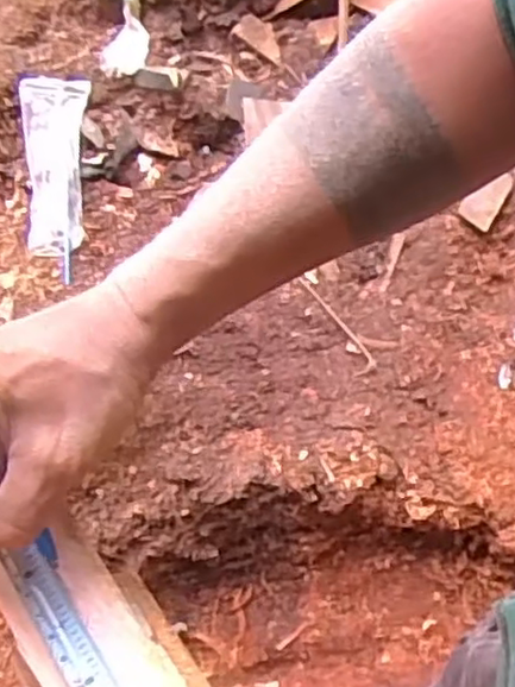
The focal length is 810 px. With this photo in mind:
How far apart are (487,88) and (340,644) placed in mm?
939

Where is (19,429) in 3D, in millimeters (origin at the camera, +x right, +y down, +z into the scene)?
(-90, 33, 306)

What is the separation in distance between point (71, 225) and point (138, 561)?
1.500ft

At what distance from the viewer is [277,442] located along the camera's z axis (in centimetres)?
104.9

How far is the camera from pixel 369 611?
112.8cm

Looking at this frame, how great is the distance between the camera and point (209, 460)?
1050 millimetres

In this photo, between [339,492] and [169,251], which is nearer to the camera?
[169,251]

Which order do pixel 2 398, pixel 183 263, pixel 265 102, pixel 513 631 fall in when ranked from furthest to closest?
pixel 265 102
pixel 513 631
pixel 183 263
pixel 2 398

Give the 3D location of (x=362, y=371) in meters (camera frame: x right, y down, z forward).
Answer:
(0.136, 0.036, 1.059)

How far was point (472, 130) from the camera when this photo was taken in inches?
13.29

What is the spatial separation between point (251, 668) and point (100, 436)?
0.88 metres

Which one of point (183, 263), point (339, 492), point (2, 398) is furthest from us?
point (339, 492)

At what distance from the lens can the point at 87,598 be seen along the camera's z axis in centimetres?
34.7

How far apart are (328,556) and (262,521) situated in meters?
0.13

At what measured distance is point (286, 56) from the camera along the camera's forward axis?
120.2 cm

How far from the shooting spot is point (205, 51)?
1208 mm

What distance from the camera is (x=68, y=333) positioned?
1.043 ft

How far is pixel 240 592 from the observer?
1.11 m

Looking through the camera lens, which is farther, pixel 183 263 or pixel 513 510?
pixel 513 510

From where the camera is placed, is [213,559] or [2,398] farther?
[213,559]

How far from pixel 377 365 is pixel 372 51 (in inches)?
29.64

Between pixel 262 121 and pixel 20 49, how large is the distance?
366 millimetres

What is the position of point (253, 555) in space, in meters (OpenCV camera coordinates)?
(-0.005, 0.289, 1.108)
